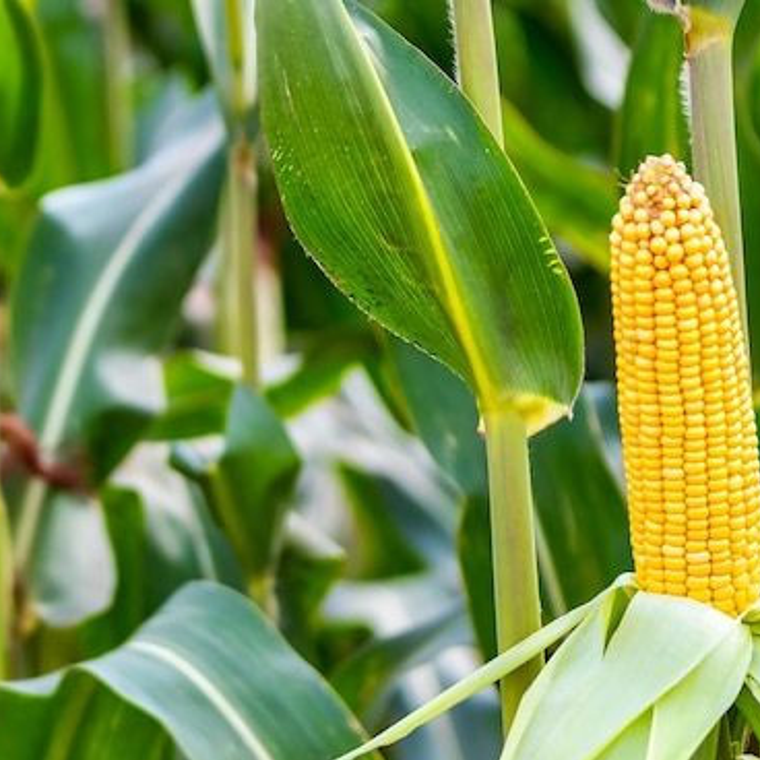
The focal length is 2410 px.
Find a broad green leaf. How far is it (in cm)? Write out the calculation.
Pixel: (104, 339)
Opposite edges: (42, 612), (203, 100)
Size in the image = sqrt((203 - 42)^2 + (612 - 100)^2) = 537 px
Physical size ≈ 29.9 cm
Depth = focal length * physical size / size in the image = 2410 * 29.9 / 537 = 134.2 cm
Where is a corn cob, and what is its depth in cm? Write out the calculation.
Pixel: (682, 395)
Opposite edges: (657, 160), (707, 602)
Size in the image = sqrt((707 - 657)^2 + (602 - 160)^2) = 445 px
Physical size ≈ 15.9 cm
Depth = focal length * physical size / size in the image = 2410 * 15.9 / 445 = 86.1 cm
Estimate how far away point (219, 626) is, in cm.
111.6
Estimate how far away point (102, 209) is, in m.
1.363
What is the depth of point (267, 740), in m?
1.081
